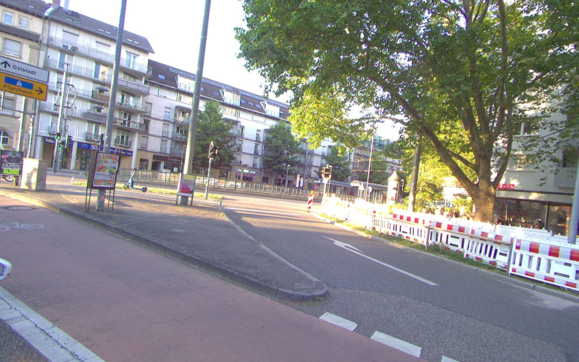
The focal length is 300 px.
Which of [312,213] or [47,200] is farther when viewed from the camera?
[312,213]

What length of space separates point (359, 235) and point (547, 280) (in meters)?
6.03

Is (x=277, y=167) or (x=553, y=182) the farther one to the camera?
(x=277, y=167)

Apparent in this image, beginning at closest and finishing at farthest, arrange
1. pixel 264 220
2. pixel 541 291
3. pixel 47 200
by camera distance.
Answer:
pixel 541 291, pixel 47 200, pixel 264 220

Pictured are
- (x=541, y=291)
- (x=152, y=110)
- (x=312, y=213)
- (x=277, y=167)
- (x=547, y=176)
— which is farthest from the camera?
(x=277, y=167)

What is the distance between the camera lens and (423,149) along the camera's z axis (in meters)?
23.1

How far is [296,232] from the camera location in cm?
1039

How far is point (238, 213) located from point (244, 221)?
8.63ft

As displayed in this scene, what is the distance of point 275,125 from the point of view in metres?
60.9

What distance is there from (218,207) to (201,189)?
53.9ft

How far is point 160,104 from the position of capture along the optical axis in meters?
51.1

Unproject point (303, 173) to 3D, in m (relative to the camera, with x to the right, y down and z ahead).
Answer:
(2.82, -3.34, 68.21)

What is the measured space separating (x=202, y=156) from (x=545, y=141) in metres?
41.8

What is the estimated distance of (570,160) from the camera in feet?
74.2

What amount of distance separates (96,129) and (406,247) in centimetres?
4726

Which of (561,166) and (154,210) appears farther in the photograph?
(561,166)

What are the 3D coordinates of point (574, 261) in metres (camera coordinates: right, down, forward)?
(6.49, 1.58, 6.82)

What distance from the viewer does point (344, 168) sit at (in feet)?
221

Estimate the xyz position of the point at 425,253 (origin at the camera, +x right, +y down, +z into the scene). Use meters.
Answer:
(4.35, 1.99, 9.59)

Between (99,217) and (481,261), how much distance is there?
10.4m

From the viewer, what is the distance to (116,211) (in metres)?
8.39

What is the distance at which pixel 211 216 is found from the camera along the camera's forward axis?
35.3 ft

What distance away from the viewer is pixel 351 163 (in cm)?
7912
